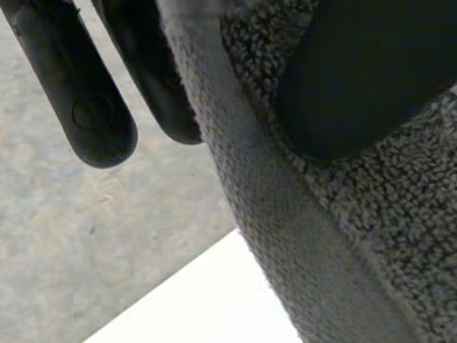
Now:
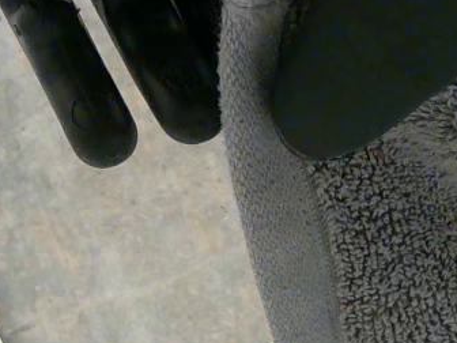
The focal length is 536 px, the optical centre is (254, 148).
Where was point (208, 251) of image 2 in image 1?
out of view
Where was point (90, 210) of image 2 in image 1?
out of view
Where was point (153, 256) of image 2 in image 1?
out of view
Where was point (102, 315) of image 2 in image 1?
out of view
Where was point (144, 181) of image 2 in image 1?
out of view
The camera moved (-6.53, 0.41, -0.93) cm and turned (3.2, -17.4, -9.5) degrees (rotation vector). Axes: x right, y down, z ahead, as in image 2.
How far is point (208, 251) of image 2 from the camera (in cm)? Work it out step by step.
Match in image 1: out of view, so can't triangulate
Depth by eye ≈ 62.7 cm
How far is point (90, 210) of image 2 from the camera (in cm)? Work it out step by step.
Match in image 1: out of view, so can't triangulate
Depth by eye ≈ 61.3 cm
